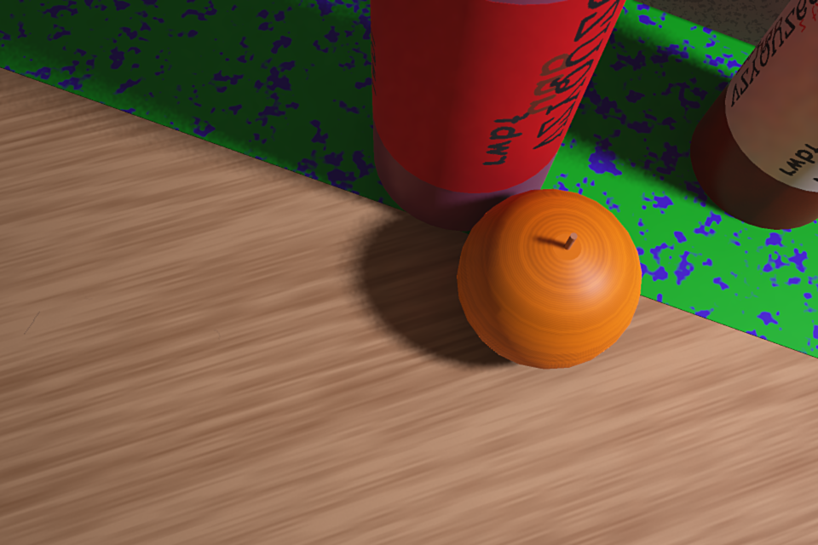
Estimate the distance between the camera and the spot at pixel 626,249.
roughly 27.7 cm
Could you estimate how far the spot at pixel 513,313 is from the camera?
roughly 27.0 cm
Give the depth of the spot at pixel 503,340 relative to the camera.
roughly 28.0 cm
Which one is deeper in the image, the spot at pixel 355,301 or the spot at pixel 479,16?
the spot at pixel 355,301
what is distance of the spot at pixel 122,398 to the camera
roughly 31.1 cm
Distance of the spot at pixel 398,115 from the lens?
roughly 27.7 cm
